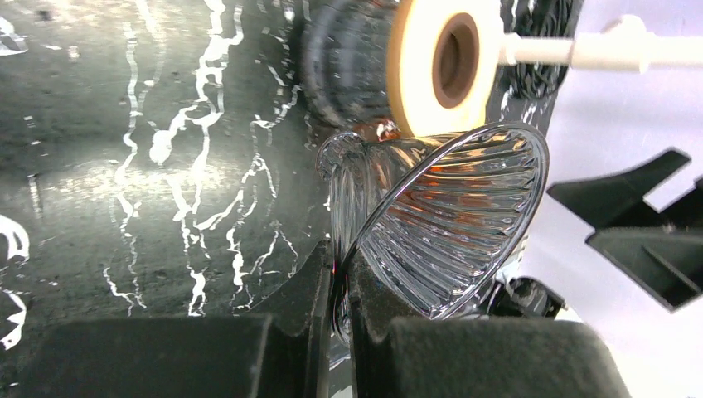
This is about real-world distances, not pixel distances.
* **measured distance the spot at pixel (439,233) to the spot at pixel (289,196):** 7 in
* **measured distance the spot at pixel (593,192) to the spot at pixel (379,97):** 10 in
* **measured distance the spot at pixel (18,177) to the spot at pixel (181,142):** 3 in
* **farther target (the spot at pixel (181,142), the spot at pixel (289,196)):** the spot at pixel (289,196)
